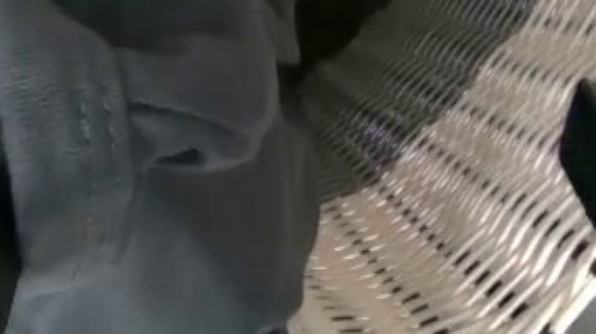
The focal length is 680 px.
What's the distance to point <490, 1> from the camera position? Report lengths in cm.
39.6 centimeters
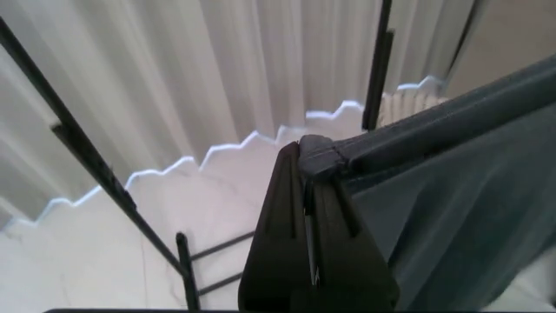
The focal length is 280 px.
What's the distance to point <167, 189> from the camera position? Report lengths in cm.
137.2 centimeters
